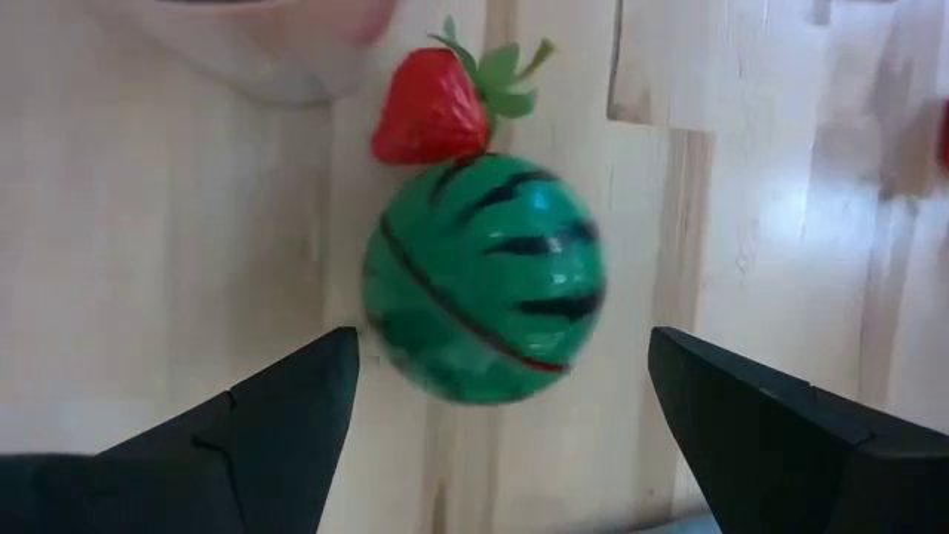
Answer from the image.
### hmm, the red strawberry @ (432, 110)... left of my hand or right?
left

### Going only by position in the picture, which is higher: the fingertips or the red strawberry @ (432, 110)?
the red strawberry @ (432, 110)

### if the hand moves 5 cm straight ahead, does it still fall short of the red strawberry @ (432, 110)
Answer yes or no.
no

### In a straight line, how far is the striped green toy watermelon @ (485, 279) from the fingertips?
1.8 cm

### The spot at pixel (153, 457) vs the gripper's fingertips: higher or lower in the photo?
lower

